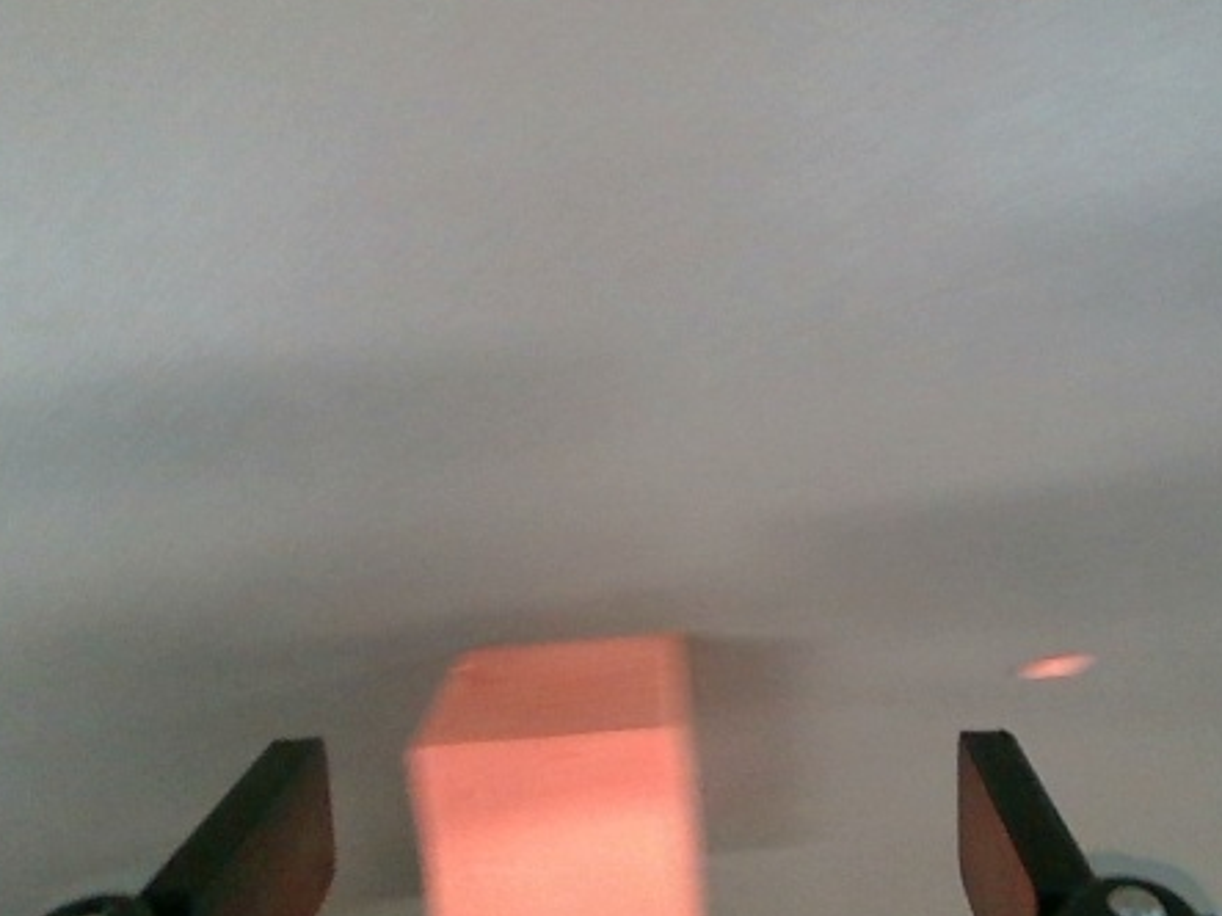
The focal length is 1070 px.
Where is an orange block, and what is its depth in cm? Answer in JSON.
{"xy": [553, 754], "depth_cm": 24.4}
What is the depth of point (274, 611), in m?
0.296
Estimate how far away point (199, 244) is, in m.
0.283
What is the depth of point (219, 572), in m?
0.293
